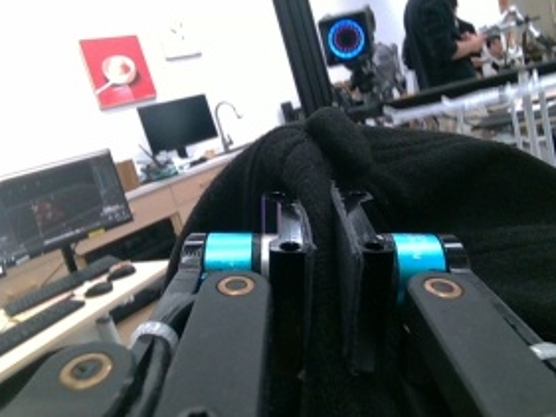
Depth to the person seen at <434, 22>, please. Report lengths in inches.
About 83.2 inches from the camera.
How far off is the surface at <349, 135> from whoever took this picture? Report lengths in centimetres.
Close to 12.0 centimetres.
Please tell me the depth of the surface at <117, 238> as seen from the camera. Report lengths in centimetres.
The depth is 255.4 centimetres.
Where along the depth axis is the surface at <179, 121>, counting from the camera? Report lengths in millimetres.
3292 millimetres from the camera.
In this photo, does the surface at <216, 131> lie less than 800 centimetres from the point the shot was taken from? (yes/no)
Yes.
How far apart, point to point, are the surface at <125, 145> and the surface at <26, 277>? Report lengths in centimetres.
Just about 120.6 centimetres.
